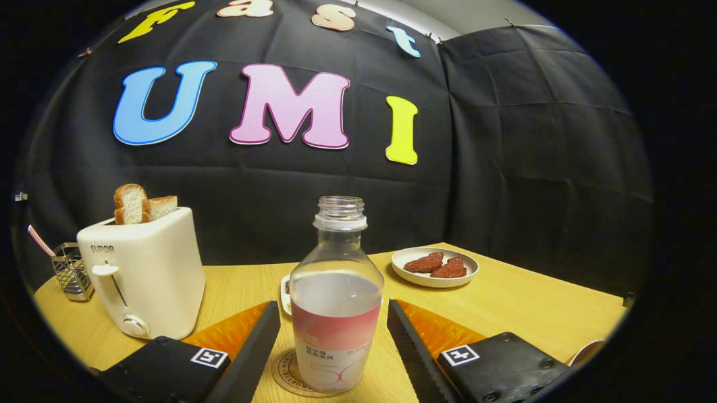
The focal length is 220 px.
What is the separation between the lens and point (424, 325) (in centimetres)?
10.2

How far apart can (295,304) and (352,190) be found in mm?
538

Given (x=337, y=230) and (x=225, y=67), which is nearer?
(x=337, y=230)

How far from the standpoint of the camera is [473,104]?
2.901ft

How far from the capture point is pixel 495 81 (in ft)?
2.52

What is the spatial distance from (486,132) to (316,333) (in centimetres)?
107.5

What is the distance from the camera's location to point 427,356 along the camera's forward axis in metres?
0.07

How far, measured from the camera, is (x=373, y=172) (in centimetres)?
68.4

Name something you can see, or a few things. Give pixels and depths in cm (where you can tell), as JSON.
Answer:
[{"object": "white toaster", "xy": [142, 272]}, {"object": "plate", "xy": [435, 267], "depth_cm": 44.3}, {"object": "wooden table", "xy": [527, 306]}, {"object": "round coaster", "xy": [289, 371], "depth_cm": 14.8}, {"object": "wire holder", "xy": [71, 272]}, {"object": "uncapped clear bottle", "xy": [337, 299]}]

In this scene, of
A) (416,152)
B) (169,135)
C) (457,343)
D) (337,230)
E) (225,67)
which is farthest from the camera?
(416,152)

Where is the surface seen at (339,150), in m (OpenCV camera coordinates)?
(-0.050, -0.165, 0.610)

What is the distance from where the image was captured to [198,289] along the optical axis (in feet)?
0.74

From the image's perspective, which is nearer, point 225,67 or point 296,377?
point 296,377

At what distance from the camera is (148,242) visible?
0.13 m

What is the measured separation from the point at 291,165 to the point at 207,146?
220 mm

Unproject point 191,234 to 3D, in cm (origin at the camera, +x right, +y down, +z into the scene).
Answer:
(-24.0, 5.2, 25.0)

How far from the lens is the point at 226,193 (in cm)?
44.6

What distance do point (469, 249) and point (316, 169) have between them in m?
0.80
